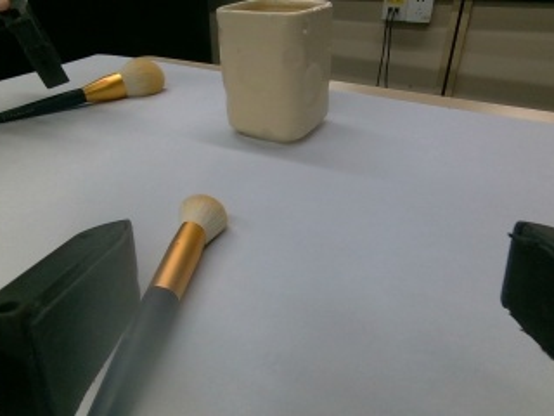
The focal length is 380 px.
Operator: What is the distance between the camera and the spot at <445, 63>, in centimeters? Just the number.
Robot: 137.2
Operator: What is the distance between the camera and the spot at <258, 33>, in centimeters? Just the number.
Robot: 29.1
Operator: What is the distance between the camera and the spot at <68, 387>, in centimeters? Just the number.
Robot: 6.5
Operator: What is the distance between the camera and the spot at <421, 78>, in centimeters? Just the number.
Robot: 144.0
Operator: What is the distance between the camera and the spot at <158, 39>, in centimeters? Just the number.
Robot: 142.0
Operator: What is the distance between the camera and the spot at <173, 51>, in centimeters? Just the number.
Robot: 144.8
